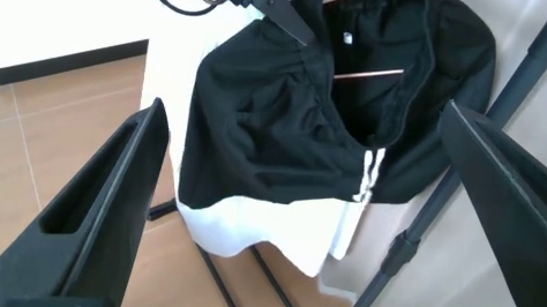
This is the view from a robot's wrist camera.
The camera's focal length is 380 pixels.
The camera sees the spot at (441,37) at a depth of forty-five centimetres.
From the lens, the spot at (231,142) is about fifty-four centimetres away.
In this image, the depth of the spot at (308,98) is roughly forty-nine centimetres.
